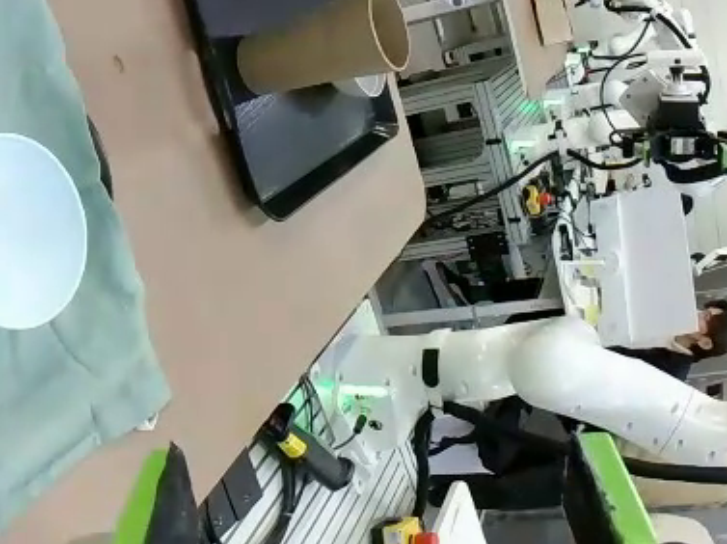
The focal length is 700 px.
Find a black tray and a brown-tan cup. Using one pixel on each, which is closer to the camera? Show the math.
Black tray: at (296, 141), depth ≈ 77.2 cm
Brown-tan cup: at (355, 35), depth ≈ 60.9 cm
Comparison: 60.9 < 77.2
Answer: brown-tan cup
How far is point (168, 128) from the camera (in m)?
0.58
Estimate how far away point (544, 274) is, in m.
2.87
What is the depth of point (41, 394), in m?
0.40
